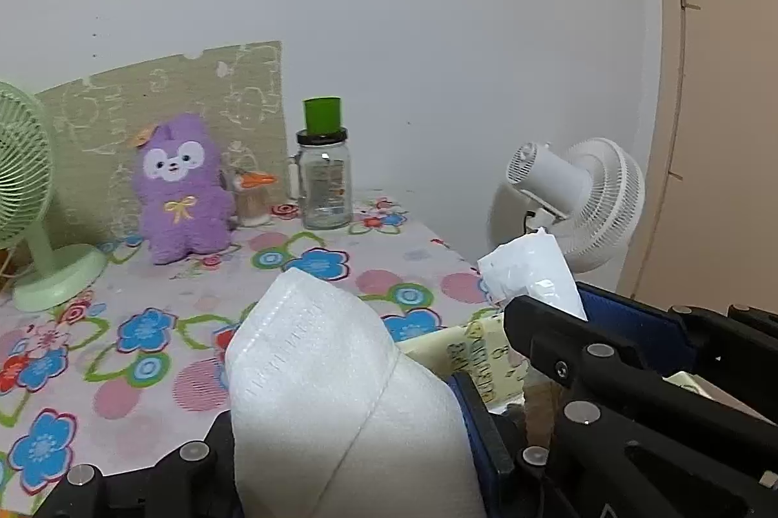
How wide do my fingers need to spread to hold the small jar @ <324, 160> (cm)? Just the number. 7.4
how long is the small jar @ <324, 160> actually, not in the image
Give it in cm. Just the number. 13.8
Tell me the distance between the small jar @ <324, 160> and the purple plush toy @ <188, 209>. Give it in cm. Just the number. 19.9
